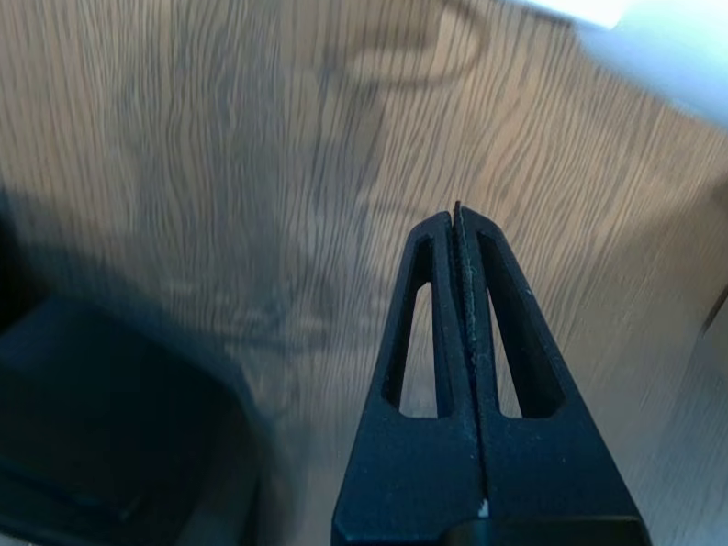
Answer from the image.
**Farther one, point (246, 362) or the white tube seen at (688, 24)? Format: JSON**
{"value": "point (246, 362)"}

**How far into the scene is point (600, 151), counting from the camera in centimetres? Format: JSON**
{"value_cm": 39.1}

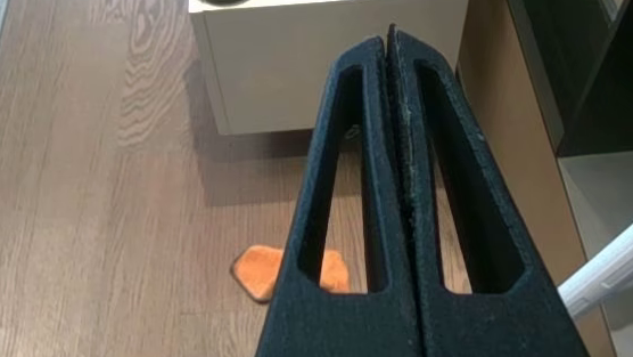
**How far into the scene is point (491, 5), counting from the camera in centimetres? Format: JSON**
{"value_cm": 105.3}

